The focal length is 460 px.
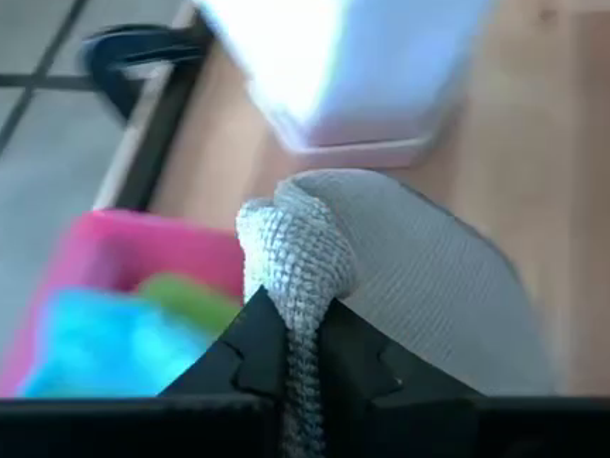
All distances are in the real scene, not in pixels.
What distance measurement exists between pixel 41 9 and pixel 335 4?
2.460 metres

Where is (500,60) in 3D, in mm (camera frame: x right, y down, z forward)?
(121, -106, 299)

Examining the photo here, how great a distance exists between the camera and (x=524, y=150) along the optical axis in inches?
10.60

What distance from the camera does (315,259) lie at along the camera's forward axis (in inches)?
3.74

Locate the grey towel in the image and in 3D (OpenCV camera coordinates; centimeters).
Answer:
[421, 279], at (3.1, 1.3, 12.7)

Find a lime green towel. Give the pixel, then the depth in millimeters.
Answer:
[182, 300], 203 millimeters

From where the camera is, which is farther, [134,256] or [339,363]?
[134,256]

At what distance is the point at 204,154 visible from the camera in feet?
1.015

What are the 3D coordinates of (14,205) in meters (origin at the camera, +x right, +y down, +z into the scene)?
(-1.039, -0.084, 1.527)

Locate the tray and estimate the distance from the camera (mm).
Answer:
(103, 256), 246 mm

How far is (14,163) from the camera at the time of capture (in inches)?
63.79

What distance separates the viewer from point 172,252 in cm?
23.6

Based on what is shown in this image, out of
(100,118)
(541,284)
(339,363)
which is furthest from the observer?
(100,118)

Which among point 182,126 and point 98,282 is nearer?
point 98,282

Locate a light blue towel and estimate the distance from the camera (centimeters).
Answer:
[103,349], 17.2 centimeters

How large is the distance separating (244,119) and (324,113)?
97mm

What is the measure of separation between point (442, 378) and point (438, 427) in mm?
23

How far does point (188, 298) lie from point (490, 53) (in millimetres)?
244

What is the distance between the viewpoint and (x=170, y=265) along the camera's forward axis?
240 mm

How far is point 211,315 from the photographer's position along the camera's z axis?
19.9 centimetres

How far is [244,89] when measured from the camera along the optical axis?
0.328m
